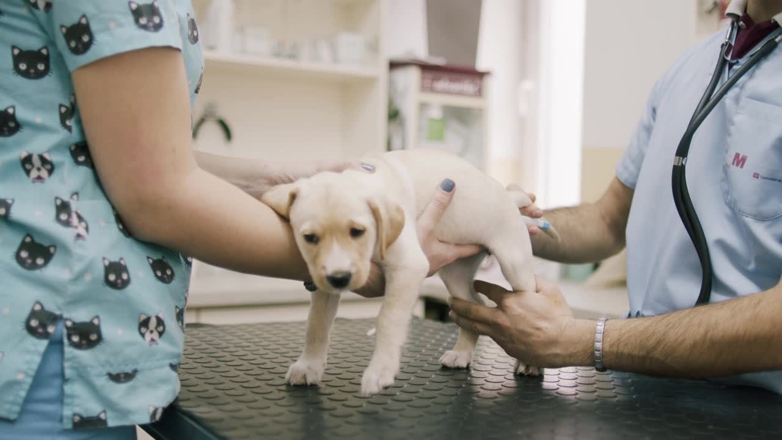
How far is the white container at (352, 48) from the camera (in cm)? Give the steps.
Edges: (333, 48), (366, 48)
Physical span ≈ 12.7 cm
Span in pixels = 366 − 333 = 33 px
Focal length ≈ 650 px
Distance from the camera = focal length × physical span ÷ span in pixels = 650 × 12.7 ÷ 33 = 250.2 cm
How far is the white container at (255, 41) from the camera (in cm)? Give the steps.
Edges: (241, 41), (273, 41)
Physical span ≈ 11.5 cm
Span in pixels = 273 − 241 = 32 px
Distance from the camera = focal length × physical span ÷ span in pixels = 650 × 11.5 ÷ 32 = 233.6 cm
